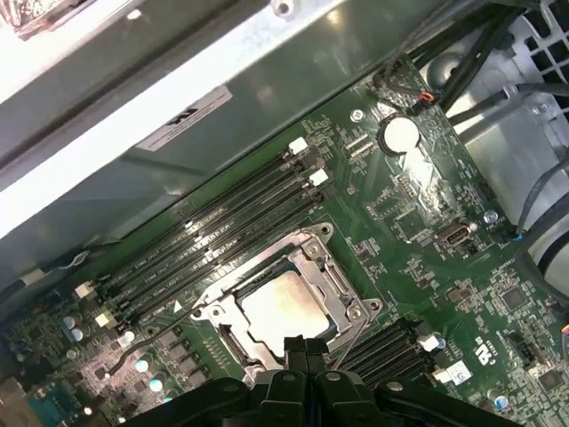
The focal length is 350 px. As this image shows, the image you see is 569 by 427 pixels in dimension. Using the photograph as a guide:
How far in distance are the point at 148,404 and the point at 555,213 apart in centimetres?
25.6

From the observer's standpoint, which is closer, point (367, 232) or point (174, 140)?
point (174, 140)

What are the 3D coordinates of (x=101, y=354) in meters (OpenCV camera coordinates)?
(-0.117, 0.088, 0.224)

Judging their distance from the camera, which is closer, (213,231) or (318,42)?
(318,42)

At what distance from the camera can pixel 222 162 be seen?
0.663ft

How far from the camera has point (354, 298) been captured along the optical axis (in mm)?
214

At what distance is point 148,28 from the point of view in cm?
6.0

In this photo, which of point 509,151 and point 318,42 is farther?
point 509,151

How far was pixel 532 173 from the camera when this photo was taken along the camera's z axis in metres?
0.225

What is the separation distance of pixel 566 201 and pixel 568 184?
90 millimetres

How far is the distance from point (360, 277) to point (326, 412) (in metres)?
0.124

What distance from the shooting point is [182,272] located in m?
0.218

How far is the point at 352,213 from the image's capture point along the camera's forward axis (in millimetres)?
214

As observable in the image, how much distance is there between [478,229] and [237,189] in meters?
0.149

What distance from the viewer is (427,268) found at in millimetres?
217

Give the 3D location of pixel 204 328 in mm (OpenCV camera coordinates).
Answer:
(-51, 70, 221)

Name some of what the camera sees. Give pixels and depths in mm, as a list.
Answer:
- cpu (283, 310): 211 mm

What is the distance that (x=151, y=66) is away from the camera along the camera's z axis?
62 millimetres
